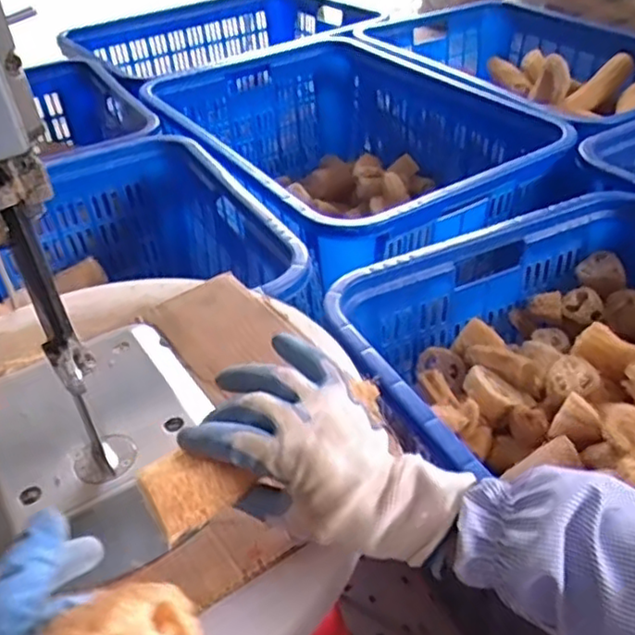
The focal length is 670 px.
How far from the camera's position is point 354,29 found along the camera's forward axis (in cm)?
184.8

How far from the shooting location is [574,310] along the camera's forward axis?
1028 mm

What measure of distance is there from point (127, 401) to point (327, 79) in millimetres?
1398

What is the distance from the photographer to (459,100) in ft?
4.84

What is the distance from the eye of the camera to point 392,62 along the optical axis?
1.58 metres

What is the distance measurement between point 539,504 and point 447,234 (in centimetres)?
84.8

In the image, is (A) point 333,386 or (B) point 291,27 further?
(B) point 291,27

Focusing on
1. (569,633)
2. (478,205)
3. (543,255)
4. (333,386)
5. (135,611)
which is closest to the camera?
(135,611)

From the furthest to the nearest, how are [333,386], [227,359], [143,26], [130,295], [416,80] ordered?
[143,26] > [416,80] > [130,295] > [227,359] > [333,386]

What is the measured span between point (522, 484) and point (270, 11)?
7.297ft

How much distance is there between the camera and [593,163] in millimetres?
1156

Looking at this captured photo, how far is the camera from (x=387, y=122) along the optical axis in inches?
69.16

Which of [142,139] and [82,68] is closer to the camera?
[142,139]

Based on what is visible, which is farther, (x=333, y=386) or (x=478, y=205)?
(x=478, y=205)

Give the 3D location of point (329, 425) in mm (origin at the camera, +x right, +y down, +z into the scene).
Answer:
(8, 66, 412)

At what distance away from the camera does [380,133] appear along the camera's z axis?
1.81 metres

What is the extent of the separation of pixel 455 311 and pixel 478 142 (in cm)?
65.3

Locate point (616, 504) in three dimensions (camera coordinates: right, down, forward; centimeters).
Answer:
(17.4, 10.9, 39.1)

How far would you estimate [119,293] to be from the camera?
73.2 cm

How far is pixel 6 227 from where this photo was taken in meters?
0.34

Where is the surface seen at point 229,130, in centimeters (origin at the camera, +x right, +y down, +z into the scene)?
(-23.6, -49.9, 179.0)

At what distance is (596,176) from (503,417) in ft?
1.83

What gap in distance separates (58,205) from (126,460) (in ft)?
3.00
